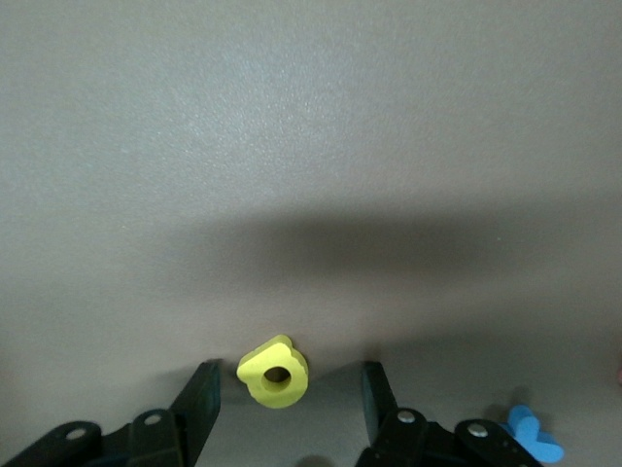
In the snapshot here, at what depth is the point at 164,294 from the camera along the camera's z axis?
0.492 feet

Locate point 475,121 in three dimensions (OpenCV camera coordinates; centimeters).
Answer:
(6.0, -4.3, 13.8)

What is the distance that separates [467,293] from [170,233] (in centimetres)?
11.9

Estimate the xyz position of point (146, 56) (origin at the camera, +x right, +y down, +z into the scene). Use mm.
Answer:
(-61, -66, 137)

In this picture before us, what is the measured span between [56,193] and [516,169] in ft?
0.578

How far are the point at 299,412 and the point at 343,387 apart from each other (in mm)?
21

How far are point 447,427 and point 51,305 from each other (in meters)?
0.171

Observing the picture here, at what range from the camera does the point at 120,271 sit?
0.149 meters

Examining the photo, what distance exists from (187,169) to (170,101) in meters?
0.025

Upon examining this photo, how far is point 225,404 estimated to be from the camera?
0.515 feet

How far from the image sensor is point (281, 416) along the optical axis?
0.158 m

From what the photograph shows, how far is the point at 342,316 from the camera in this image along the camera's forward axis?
0.494ft

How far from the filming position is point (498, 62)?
0.443ft

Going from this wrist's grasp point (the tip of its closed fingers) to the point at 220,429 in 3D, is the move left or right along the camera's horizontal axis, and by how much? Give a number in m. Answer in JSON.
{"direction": "left", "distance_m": 0.029}

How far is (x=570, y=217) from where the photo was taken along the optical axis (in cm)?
14.3

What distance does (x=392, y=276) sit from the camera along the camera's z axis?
148 mm

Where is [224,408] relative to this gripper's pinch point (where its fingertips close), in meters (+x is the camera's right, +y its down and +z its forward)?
(-0.027, 0.009, -0.007)

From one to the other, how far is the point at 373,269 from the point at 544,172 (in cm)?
7.4

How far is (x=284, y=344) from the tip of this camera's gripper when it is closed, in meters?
0.027

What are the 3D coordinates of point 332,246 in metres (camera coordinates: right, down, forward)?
(0.007, 0.003, 0.146)

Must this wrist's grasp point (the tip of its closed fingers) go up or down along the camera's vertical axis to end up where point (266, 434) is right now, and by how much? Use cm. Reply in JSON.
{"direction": "down", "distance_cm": 2.1}

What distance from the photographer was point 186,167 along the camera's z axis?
142mm
